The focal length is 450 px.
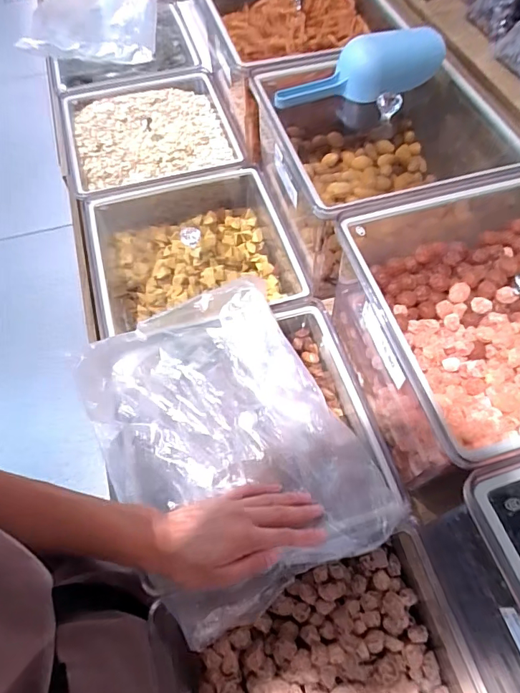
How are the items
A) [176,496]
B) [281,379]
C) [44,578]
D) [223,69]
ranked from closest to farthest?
[44,578] < [176,496] < [281,379] < [223,69]

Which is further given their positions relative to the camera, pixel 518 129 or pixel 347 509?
pixel 518 129

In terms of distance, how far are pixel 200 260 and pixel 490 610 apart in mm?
619

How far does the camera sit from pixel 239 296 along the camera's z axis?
58.7 centimetres

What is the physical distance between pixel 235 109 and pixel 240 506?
81.7 cm

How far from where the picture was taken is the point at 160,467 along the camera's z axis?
0.52 metres

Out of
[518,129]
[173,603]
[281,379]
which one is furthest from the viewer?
[518,129]

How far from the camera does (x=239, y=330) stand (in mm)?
596

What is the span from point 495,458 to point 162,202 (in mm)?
643

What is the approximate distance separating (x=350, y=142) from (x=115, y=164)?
1.366 feet

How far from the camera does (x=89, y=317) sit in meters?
0.92

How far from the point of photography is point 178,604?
443 millimetres

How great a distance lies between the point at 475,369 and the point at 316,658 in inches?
14.42

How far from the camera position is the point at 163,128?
858 millimetres

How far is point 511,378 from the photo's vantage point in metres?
0.51

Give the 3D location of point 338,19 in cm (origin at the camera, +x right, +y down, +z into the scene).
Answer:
(14.2, -59.3, 81.8)

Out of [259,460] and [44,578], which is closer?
[44,578]

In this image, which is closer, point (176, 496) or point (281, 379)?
point (176, 496)

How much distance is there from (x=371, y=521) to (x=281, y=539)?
11.5 centimetres

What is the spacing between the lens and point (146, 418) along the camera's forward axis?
0.53 metres

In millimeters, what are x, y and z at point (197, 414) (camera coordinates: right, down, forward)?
(-73, 80, 526)

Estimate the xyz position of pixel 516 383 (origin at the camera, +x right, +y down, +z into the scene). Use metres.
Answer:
(0.286, 0.041, 0.503)

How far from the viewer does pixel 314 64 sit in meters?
0.67
